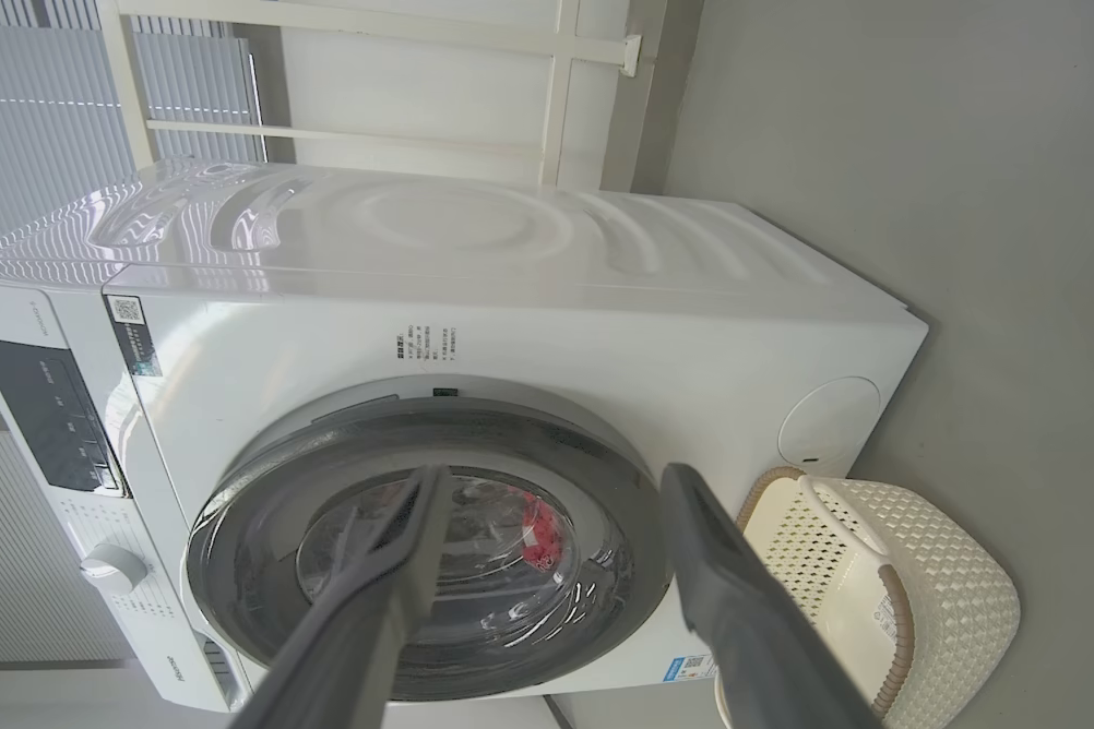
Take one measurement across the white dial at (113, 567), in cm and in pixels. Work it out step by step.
Real span ≈ 5.3 cm
Opposite edges: (94, 548), (133, 588)
Apparent span = √((133 - 94)² + (588 - 548)²) = 56 px
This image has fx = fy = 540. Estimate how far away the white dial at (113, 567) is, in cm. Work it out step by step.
Distance = focal length · real span / apparent span = 540 · 5.3 / 56 = 51.1 cm
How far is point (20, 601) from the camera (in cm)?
183.8
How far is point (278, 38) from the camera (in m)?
1.14
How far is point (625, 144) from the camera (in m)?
1.17
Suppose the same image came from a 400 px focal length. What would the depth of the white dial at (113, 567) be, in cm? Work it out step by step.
Distance = focal length · real span / apparent span = 400 · 5.3 / 56 = 37.9 cm
